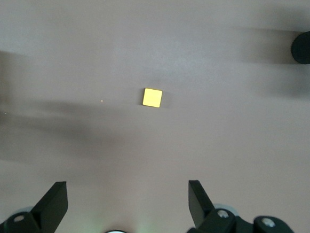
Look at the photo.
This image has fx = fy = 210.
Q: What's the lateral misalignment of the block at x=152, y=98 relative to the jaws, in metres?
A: Right by 0.05 m
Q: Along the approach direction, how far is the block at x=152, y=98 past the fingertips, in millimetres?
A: Approx. 445 mm
